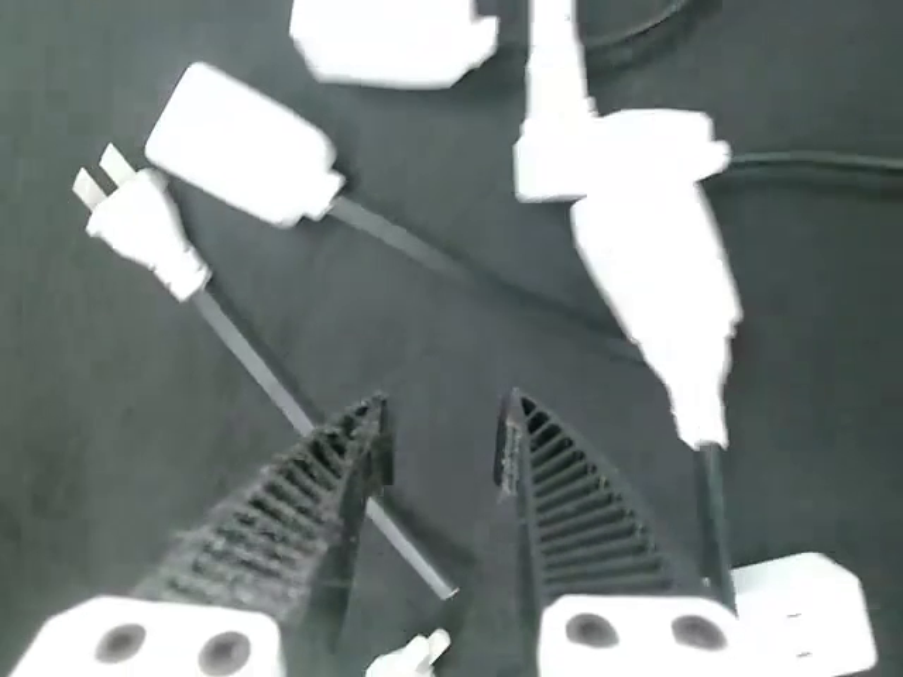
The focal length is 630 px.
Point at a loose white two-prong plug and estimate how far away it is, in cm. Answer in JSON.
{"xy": [143, 227], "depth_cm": 20.9}
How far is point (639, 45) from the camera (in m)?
0.206
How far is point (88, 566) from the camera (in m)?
0.215
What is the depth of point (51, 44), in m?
0.220
